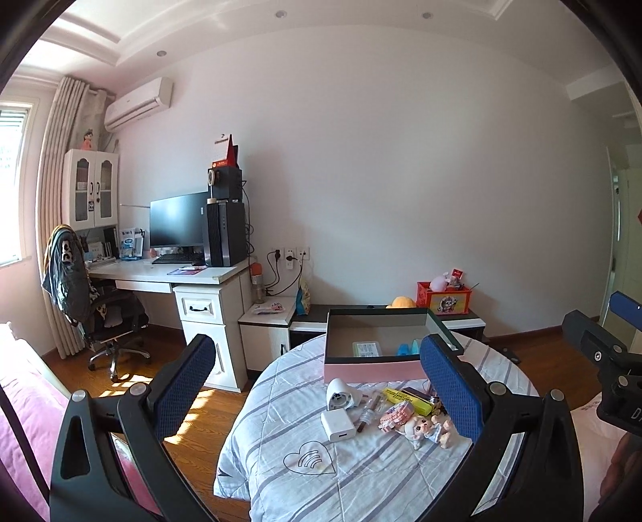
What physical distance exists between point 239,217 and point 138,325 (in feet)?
3.477

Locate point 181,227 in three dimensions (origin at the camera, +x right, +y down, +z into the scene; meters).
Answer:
(-0.911, -0.254, 1.496)

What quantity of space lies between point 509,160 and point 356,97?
1235 millimetres

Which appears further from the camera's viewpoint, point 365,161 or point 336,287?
point 336,287

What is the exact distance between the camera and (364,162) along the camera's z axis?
1456 millimetres

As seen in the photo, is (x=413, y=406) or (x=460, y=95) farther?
(x=460, y=95)

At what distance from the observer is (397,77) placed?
4.283 feet

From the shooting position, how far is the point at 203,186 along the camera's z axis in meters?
1.590

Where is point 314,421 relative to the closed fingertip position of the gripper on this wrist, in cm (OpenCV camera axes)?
(-0.1, 20.6, 19.5)

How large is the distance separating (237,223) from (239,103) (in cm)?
92.5

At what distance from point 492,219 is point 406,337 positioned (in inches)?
56.27

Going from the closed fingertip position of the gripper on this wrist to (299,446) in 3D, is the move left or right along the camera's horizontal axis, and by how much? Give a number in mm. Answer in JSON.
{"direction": "left", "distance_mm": 23}

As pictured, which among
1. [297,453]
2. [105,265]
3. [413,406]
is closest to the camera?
[297,453]

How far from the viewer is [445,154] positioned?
4.534ft

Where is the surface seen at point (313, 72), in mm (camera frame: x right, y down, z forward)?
(-13, -1361, 1360)

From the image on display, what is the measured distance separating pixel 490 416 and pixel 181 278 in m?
1.335

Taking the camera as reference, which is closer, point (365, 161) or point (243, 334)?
point (243, 334)

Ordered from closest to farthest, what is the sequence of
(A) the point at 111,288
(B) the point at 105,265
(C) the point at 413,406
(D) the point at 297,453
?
(D) the point at 297,453, (C) the point at 413,406, (A) the point at 111,288, (B) the point at 105,265

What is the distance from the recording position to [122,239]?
172.3 cm

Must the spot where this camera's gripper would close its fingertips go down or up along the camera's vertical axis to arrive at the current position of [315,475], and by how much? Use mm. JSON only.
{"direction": "down", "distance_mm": 226}

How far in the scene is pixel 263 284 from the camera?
156.4 centimetres

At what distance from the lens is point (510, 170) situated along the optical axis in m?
1.323

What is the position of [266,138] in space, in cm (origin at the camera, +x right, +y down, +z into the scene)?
(-33.1, -84.9, 148.7)

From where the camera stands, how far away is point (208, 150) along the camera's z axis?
1541 mm

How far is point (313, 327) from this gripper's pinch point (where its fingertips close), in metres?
1.219

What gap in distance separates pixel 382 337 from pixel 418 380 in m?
0.181

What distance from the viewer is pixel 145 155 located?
5.252 ft
